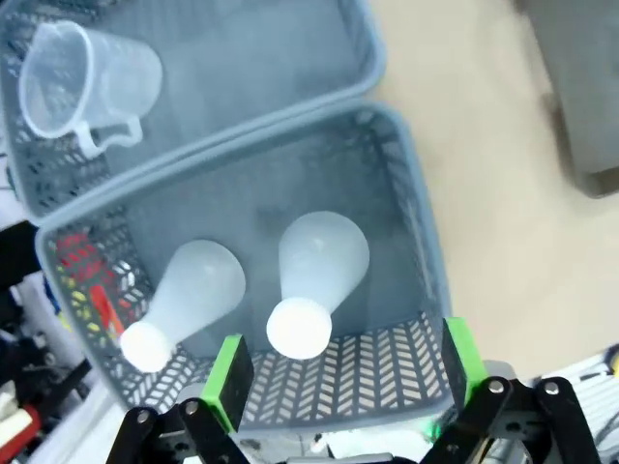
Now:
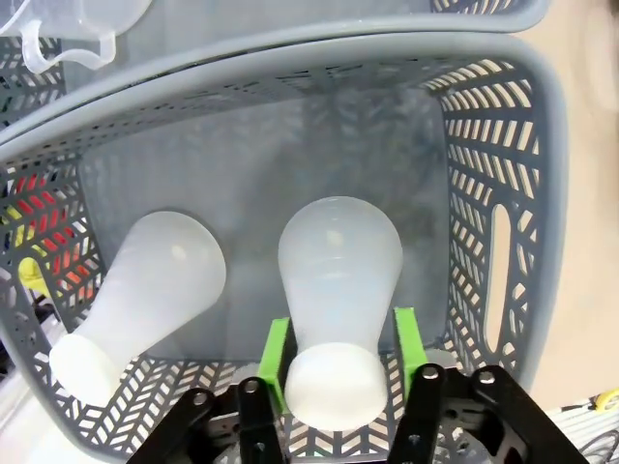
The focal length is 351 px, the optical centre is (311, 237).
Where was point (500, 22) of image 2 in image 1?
[354, 92]
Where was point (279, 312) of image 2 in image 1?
hidden
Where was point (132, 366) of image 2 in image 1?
[181, 366]
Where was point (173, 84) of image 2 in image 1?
[187, 163]
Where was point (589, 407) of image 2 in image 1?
[607, 374]
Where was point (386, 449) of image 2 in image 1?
[372, 395]
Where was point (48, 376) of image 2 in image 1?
[115, 371]
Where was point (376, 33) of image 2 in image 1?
[284, 119]
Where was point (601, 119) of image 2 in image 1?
[522, 110]
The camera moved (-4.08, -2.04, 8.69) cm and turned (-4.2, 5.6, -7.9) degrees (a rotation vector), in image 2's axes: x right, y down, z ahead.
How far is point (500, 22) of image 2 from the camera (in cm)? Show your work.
Match in image 1: (354, 92)
Lens distortion: too large to triangulate
Estimated depth ≈ 8.2 cm
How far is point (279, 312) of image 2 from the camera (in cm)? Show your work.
Match in image 1: hidden, so can't triangulate
Estimated depth ≈ 27.1 cm
